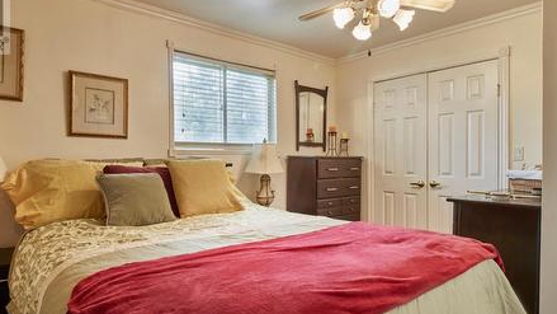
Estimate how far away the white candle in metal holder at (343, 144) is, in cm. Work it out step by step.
Edge pixels: (343, 132), (343, 156)
True span ≈ 29.8 cm
Apparent span = 156 - 132 = 24 px
Focal length ≈ 360 px
Depth = focal length * true span / apparent span = 360 * 29.8 / 24 = 447.0 cm
